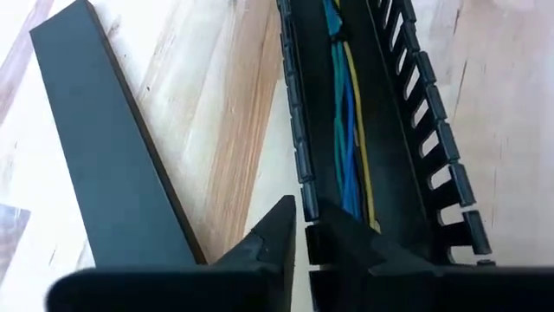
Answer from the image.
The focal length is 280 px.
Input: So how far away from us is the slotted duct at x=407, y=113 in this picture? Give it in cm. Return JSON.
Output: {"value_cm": 13.1}
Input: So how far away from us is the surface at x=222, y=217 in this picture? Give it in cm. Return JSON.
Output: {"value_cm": 15.0}
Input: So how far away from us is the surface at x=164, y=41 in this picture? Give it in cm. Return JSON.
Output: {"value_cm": 19.7}
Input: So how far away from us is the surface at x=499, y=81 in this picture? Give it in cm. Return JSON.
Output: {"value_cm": 14.1}
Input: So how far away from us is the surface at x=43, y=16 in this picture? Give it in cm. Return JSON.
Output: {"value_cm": 23.4}
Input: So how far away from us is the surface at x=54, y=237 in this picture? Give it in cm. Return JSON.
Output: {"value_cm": 16.7}
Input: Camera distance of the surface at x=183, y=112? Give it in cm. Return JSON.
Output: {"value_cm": 17.5}
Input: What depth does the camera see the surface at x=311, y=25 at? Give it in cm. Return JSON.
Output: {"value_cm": 16.2}
